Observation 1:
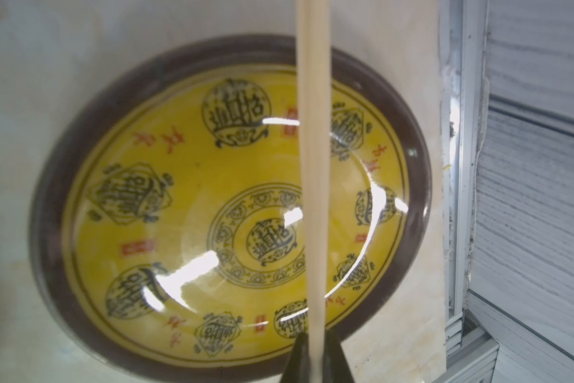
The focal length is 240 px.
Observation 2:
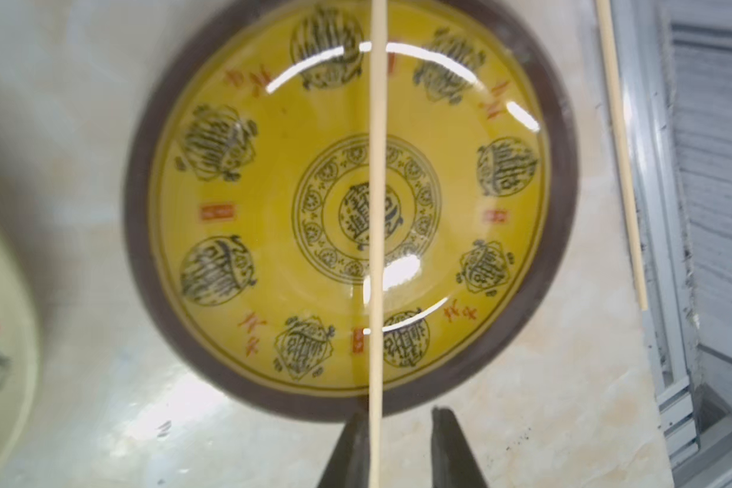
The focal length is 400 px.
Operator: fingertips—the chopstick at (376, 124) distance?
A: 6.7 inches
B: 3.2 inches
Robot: B
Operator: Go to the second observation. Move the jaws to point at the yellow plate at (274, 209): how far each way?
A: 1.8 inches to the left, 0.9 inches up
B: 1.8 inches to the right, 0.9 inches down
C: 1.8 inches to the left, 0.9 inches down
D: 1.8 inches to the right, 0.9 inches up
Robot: A
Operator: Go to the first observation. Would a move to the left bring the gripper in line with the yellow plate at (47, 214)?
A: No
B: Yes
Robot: B
